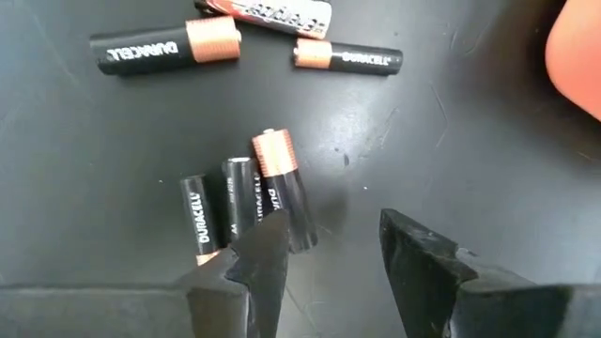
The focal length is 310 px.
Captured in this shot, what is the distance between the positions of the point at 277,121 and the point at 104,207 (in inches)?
2.82

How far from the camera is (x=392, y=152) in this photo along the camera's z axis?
132 mm

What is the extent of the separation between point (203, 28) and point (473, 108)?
0.12m

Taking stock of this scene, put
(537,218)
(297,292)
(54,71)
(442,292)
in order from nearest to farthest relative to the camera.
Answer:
(442,292)
(54,71)
(297,292)
(537,218)

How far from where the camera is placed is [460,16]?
133 millimetres

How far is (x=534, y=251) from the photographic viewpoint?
0.15 m

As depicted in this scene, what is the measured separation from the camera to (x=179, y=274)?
0.389ft

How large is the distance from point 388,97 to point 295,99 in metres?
0.04

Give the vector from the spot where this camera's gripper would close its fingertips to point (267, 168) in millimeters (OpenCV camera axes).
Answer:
(-24, -19, 6)

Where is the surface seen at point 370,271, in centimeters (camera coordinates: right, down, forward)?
(3.0, 4.5, 13.5)

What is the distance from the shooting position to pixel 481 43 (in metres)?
0.14

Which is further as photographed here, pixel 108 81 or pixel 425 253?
pixel 108 81

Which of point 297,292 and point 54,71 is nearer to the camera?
point 54,71

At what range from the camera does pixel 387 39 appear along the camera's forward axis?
127 mm

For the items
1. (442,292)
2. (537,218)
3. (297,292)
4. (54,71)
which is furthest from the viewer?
(537,218)

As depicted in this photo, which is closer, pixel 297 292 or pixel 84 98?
pixel 84 98

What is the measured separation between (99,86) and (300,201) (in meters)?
0.08

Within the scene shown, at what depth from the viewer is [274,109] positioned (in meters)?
0.12

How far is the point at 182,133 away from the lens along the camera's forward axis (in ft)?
0.38

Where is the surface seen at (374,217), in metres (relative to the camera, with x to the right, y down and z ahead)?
(0.031, 0.021, 0.133)

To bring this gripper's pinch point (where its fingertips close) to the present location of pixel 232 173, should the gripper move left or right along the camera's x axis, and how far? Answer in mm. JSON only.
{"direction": "left", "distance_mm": 36}

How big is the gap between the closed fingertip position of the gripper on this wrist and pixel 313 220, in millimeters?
20

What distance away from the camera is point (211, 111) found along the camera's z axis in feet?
0.38

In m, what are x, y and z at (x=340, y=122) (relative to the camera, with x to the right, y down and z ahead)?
(0.016, -0.020, 0.126)

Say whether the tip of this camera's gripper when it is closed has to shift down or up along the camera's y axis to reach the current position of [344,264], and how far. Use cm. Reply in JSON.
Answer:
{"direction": "down", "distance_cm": 2.2}

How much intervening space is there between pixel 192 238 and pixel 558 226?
0.583 ft

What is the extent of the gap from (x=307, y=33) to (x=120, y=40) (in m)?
0.06
